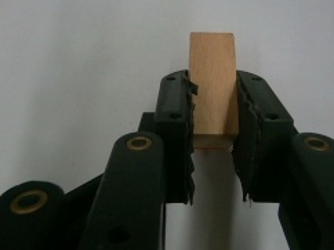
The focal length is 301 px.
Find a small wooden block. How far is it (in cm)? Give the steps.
Location: (211, 86)
Edges: (197, 90), (236, 89)
Size in pixels = √((236 - 197)² + (90 - 89)²) = 39 px
Actual size ≈ 1.1 cm
Depth = focal length · actual size / size in pixels = 301 · 1.1 / 39 = 8.5 cm
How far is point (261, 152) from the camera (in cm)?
7.3
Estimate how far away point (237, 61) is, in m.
0.13
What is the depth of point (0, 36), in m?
0.14
